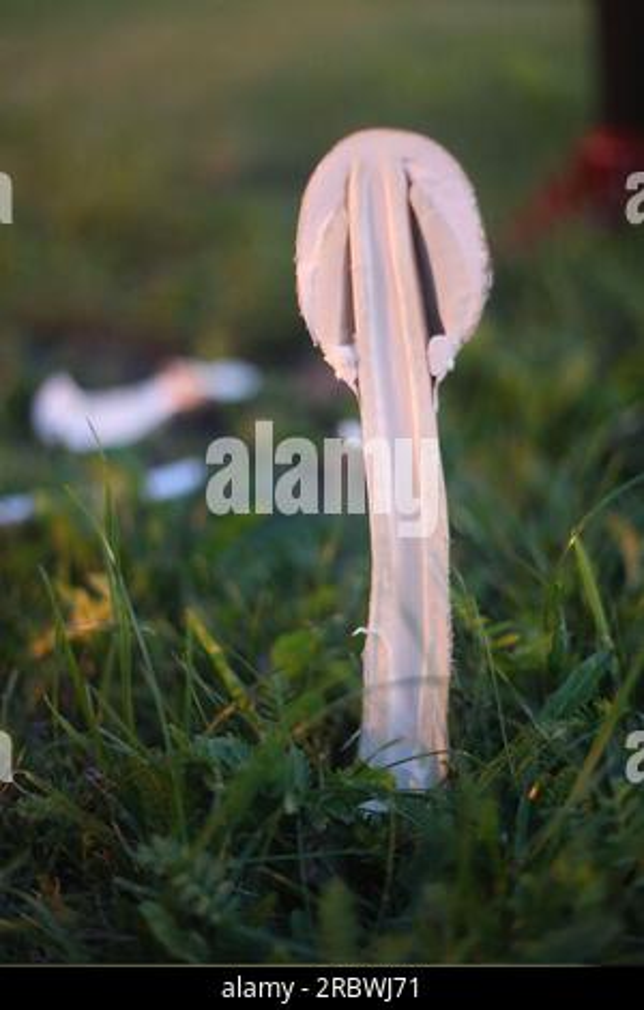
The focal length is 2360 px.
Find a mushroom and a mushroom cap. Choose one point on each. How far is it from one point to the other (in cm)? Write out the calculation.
Mushroom: pixel (393, 368), depth ≈ 57.8 cm
Mushroom cap: pixel (432, 235), depth ≈ 57.3 cm
Difference across the image ≈ 3.3 cm
Depth difference = 57.8 - 57.3 = 0.5 cm
Straight-line distance = √(difference across the image² + depth difference²) = √(3.3² + 0.5²) = 3.3 cm
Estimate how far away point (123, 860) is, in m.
0.591
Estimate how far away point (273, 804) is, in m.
0.584
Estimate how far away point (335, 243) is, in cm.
58.2
